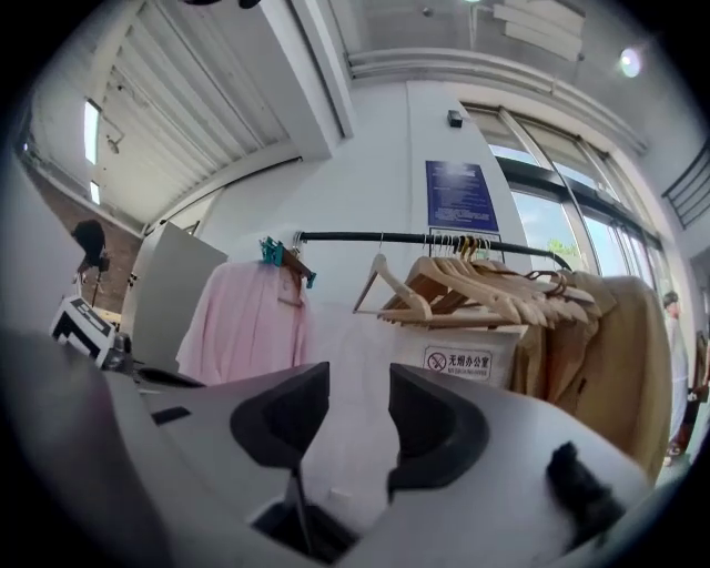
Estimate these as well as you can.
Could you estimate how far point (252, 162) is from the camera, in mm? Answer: 1286 millimeters
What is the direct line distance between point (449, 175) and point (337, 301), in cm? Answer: 82 centimeters
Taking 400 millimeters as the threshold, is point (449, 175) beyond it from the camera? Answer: yes
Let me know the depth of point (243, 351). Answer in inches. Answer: 11 inches
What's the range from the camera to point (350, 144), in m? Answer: 1.05 meters
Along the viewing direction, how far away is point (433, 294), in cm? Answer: 43 centimeters
